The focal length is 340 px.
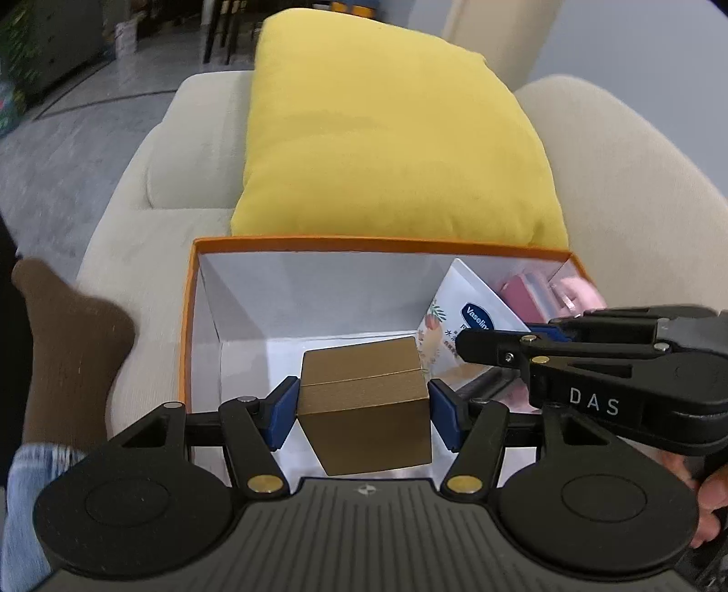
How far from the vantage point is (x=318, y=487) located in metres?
0.062

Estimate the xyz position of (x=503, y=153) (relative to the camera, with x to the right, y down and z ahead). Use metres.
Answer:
(0.180, -0.212, 0.399)

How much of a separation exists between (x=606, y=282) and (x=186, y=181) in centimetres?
59.2

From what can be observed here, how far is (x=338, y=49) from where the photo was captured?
0.346 m

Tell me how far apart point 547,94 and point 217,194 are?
603mm

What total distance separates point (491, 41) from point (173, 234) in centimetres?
207.0

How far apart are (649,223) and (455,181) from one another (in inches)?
10.96

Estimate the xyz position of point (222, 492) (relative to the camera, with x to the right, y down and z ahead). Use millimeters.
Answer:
(-28, 35, 57)

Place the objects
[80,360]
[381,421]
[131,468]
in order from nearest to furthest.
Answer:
[131,468]
[381,421]
[80,360]

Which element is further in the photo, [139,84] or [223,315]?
[139,84]

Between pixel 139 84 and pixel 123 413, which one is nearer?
pixel 123 413

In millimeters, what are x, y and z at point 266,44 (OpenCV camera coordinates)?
(-140, -373, 358)

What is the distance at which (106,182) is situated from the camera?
94.9 centimetres

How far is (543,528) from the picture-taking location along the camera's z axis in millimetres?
45

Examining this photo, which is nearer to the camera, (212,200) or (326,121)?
(326,121)

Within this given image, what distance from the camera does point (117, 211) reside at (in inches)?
13.68

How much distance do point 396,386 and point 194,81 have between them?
23.57 inches

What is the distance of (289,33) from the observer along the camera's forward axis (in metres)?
0.343

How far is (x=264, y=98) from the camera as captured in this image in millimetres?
339

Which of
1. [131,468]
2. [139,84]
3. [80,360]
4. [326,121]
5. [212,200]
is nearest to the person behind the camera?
[131,468]

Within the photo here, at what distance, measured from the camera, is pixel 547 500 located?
52 mm

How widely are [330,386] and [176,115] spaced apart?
0.512 m

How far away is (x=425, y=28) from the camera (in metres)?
1.413
